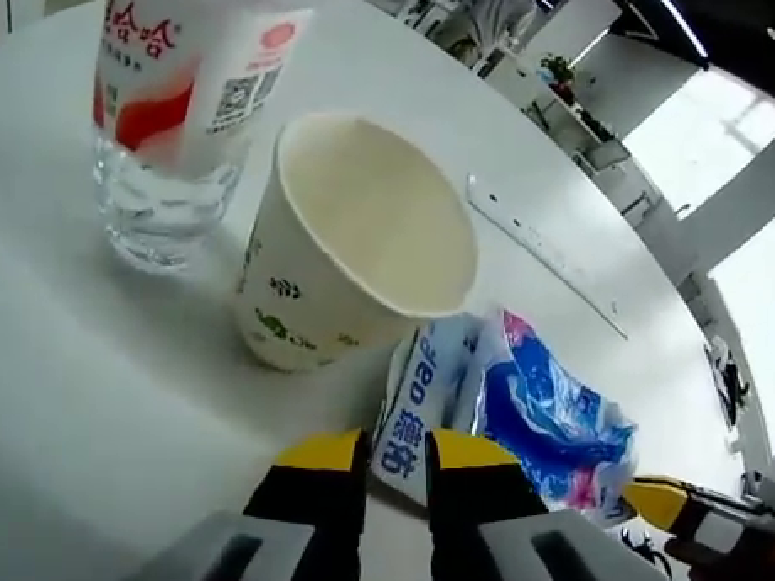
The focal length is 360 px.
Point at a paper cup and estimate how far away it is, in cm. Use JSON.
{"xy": [361, 255], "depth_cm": 14.1}
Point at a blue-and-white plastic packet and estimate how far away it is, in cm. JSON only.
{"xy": [571, 438], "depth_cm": 16.1}
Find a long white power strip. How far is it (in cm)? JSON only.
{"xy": [484, 199], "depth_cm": 33.6}
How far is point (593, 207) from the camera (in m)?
0.658
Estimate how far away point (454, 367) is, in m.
0.171
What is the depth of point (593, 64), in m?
4.621
